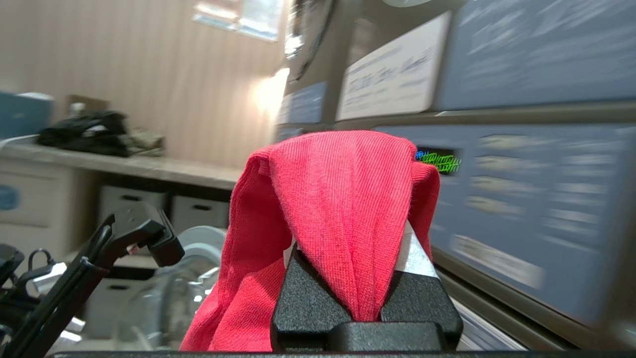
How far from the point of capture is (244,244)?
12.9 cm
